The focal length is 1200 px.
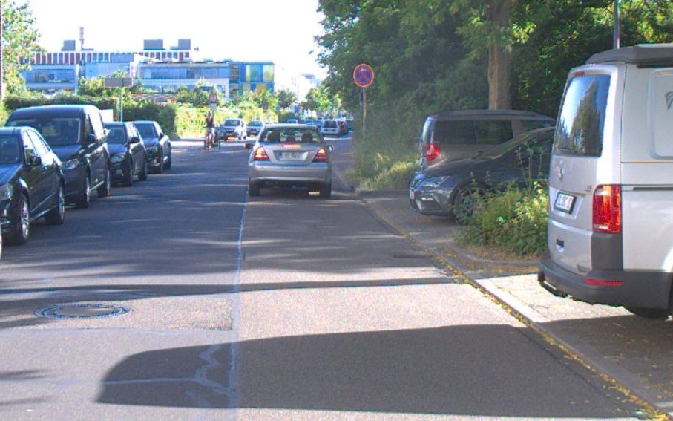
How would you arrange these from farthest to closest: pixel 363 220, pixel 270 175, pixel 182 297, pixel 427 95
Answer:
1. pixel 427 95
2. pixel 270 175
3. pixel 363 220
4. pixel 182 297

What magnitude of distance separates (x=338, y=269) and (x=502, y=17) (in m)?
15.2

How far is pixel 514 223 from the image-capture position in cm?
1403

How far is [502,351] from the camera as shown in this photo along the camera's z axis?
848cm

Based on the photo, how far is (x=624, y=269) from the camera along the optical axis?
8.28 m

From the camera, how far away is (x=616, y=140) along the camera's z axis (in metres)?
8.21

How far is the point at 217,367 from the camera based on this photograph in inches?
300

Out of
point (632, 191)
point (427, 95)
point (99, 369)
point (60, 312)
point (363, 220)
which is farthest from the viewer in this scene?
point (427, 95)

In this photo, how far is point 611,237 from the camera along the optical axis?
27.3 feet

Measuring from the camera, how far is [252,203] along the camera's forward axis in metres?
22.7

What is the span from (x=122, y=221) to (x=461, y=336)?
10187mm

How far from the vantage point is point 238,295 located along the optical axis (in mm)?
10839

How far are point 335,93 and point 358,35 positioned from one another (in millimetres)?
15560

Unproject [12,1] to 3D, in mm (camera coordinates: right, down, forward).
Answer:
(-19590, -11972, 70913)

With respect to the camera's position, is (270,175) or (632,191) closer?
(632,191)

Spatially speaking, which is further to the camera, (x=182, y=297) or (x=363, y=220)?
(x=363, y=220)

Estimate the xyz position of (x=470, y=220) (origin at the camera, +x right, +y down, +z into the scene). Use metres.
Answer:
(1.63, 0.11, 14.78)

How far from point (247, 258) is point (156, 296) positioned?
306 centimetres

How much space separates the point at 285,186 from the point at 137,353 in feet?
53.0

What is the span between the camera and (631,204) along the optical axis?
27.0 feet

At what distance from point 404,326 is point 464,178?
909 cm

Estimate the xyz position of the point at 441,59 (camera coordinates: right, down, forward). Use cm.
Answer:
(360, -492, 4112)

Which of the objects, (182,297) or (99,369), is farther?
(182,297)
